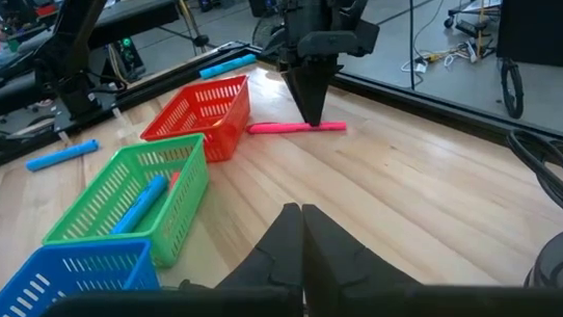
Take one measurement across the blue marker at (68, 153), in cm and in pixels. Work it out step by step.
Physical size ≈ 12.2 cm
Edges: (27, 167), (97, 144)
Size in the image = √((97 − 27)² + (167 − 144)²) = 74 px
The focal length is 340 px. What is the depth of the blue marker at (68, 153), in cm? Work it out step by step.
Distance from the camera = focal length × physical size ÷ size in the image = 340 × 12.2 ÷ 74 = 56.1 cm
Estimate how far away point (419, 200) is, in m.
0.295
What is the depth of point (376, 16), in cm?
372.0
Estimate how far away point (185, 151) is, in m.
0.390
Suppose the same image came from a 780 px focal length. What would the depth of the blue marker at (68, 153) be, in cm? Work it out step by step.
Distance from the camera = focal length × physical size ÷ size in the image = 780 × 12.2 ÷ 74 = 128.6 cm
